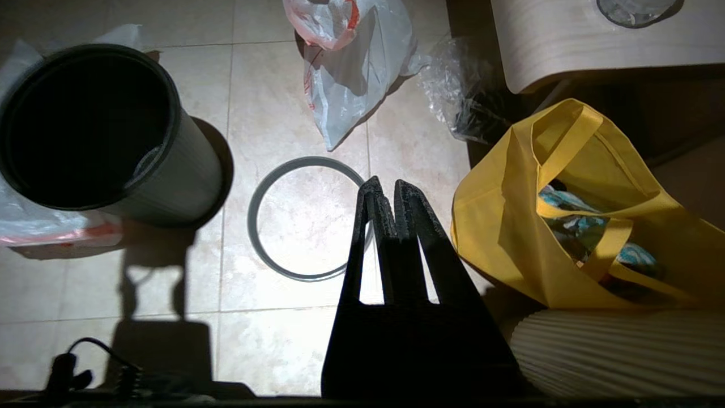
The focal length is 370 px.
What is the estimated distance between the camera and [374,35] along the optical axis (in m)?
0.687

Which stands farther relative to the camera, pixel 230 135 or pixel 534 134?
pixel 230 135

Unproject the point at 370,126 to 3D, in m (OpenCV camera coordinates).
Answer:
(0.014, -0.175, 0.801)

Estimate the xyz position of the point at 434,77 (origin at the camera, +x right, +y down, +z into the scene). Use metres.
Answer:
(0.158, -0.288, 0.819)

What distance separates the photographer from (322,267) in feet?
2.369

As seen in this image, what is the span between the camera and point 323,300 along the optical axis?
0.705 m

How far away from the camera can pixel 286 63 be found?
83.6 centimetres

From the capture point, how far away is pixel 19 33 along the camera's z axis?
87.1 cm

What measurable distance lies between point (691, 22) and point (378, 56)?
47.0 cm

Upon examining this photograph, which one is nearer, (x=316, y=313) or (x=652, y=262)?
(x=652, y=262)

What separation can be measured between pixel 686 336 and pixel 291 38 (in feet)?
2.853

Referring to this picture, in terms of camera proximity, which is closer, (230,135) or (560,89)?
(560,89)

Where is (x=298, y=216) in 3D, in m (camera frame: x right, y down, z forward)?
(-0.133, 0.021, 0.748)

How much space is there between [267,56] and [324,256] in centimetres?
48.2

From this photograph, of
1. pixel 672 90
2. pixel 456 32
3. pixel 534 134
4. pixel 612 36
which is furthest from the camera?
pixel 456 32

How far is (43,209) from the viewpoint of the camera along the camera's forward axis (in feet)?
1.914

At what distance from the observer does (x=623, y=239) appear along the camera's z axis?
405mm

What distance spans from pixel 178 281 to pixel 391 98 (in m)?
0.586

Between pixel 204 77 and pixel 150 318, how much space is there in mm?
525

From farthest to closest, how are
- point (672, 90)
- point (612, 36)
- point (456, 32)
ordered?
point (456, 32) → point (672, 90) → point (612, 36)

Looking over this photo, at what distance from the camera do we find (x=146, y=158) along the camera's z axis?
0.767 meters

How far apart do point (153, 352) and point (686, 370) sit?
30.52 inches

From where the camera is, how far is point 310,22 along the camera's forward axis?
694 mm
